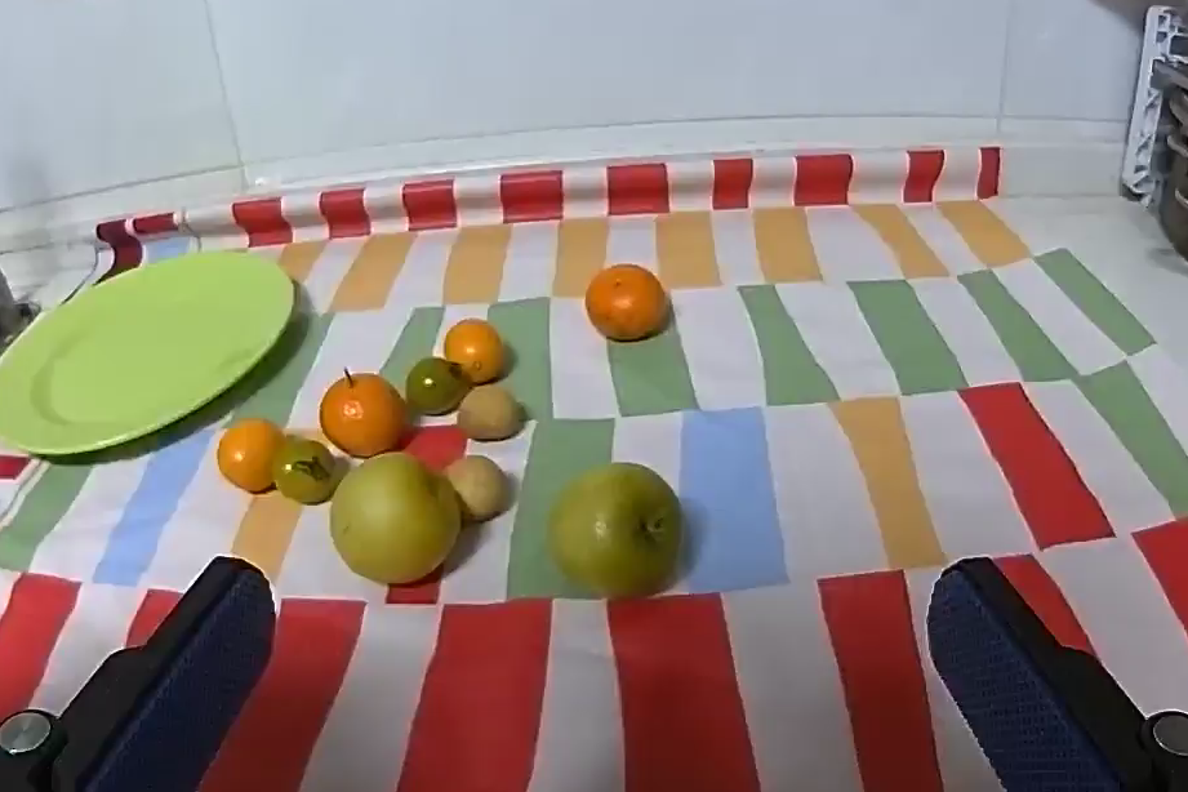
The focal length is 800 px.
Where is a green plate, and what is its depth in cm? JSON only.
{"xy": [142, 348], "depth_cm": 45.4}
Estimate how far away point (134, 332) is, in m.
0.469
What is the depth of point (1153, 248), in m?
0.491
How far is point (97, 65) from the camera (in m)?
0.511
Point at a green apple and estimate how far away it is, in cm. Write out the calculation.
Location: (615, 523)
Endpoints: (547, 530), (681, 530)
Size in pixels = 681 - 547 = 134 px
Actual size ≈ 4.8 cm
Distance from the camera = focal length * actual size / size in pixels = 800 * 4.8 / 134 = 28.7 cm
